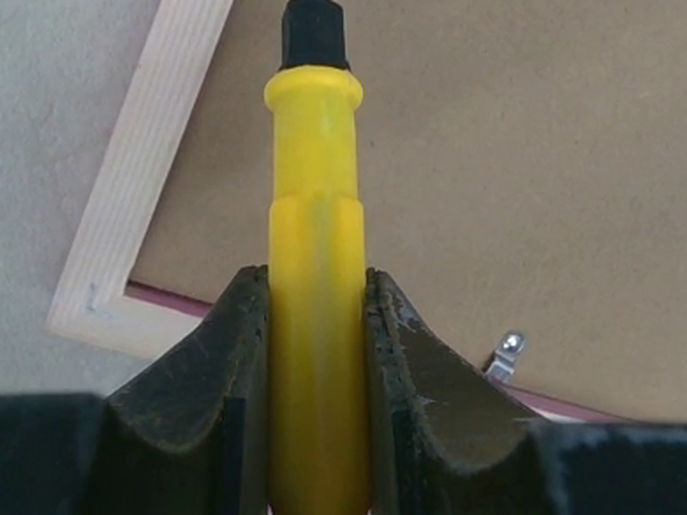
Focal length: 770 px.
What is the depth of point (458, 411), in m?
0.079
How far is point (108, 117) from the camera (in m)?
0.194
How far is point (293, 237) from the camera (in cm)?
12.5
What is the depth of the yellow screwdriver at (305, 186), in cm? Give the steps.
True size ≈ 1.4 cm
Edge pixels: (274, 187), (357, 186)
Size in pixels = sqrt((357 - 274)^2 + (187 - 186)^2) = 83 px
Distance from the camera = focal length * true size / size in pixels = 770 * 1.4 / 83 = 13.0 cm
